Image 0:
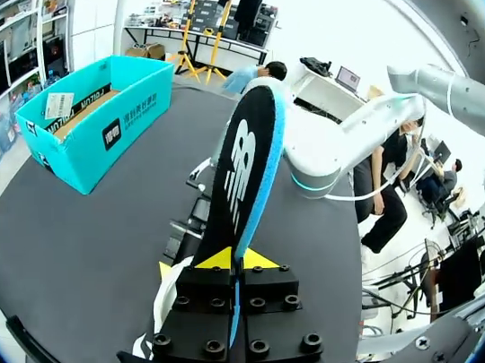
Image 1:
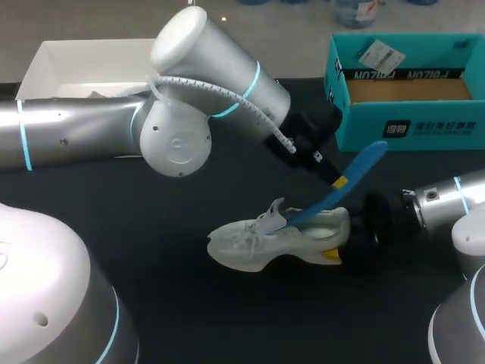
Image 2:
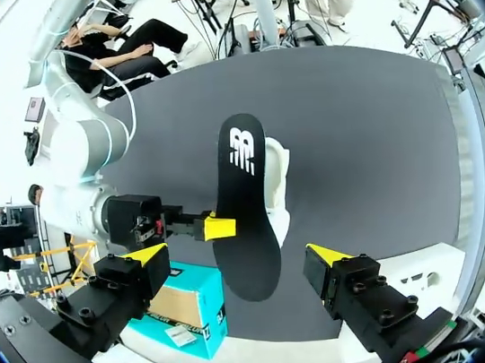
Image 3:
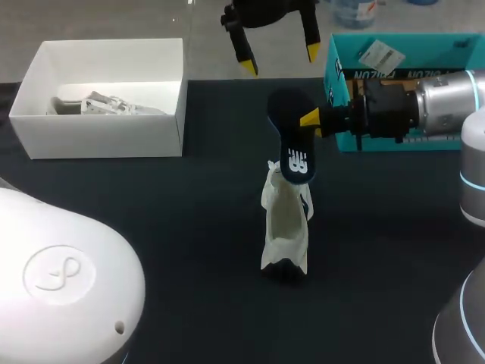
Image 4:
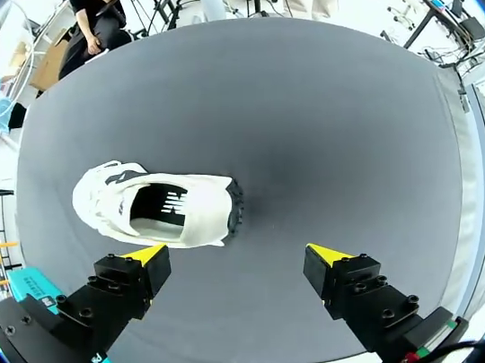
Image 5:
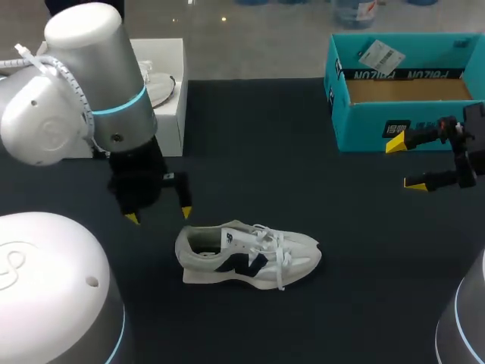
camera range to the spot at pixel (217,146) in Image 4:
26.1 cm
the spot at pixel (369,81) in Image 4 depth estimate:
24.4 cm
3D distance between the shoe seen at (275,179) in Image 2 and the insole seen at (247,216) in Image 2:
20.3 cm
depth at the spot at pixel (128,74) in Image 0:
48.6 cm
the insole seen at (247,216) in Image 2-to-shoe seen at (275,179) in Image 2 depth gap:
18.5 cm
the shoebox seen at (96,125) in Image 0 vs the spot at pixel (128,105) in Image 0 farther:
The spot at pixel (128,105) in Image 0
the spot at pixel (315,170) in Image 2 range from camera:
47.2 cm
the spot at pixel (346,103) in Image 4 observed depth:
24.6 cm
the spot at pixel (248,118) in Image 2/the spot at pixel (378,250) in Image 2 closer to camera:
The spot at pixel (248,118) in Image 2
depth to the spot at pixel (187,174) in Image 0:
42.6 cm
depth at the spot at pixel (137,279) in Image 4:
6.4 cm
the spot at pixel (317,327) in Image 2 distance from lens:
44.7 cm
